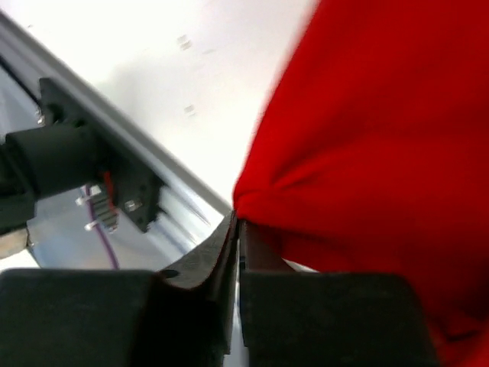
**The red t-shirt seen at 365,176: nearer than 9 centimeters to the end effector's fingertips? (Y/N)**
Y

